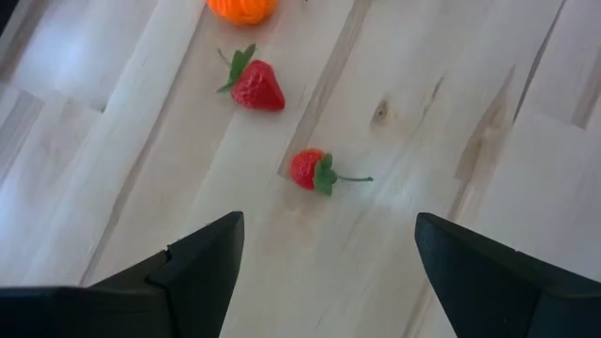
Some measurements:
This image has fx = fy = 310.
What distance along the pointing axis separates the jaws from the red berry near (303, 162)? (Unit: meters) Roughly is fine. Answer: 0.09 m
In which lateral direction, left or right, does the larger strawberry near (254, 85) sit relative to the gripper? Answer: Left
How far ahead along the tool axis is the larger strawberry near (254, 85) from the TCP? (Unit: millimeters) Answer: 95 mm
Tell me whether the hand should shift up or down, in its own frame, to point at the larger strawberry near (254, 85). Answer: Up
